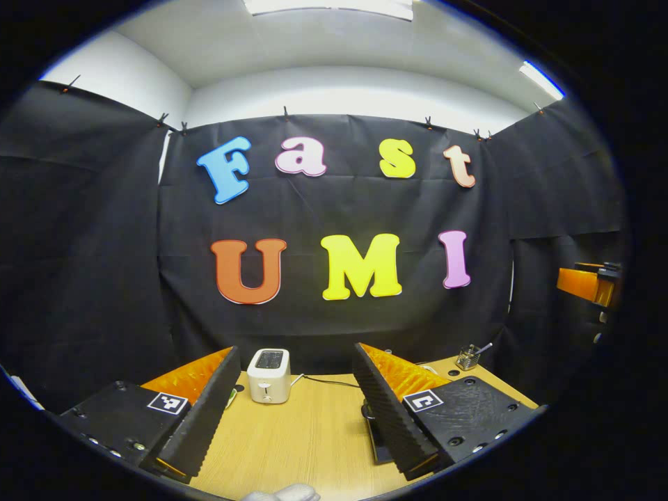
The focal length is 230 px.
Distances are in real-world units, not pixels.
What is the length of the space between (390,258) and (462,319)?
0.430 meters

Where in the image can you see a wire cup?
[467, 357]

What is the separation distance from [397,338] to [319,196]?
0.617 m

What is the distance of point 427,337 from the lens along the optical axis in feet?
2.375

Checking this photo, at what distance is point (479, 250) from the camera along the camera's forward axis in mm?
777

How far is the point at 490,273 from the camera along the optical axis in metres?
0.775

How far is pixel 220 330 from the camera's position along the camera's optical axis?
650mm

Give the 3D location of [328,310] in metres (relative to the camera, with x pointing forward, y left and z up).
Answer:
(0.695, 0.015, -0.220)

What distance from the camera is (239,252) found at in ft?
2.231

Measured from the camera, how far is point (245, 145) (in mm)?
701

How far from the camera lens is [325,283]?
0.703 m

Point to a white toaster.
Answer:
(268, 376)

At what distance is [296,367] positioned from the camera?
2.177 feet

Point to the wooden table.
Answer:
(302, 438)

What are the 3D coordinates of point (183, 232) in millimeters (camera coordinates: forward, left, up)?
(659, 531, 76)

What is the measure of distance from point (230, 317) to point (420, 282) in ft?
2.190

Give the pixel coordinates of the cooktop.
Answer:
(375, 440)

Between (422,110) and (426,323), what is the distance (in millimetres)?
1087
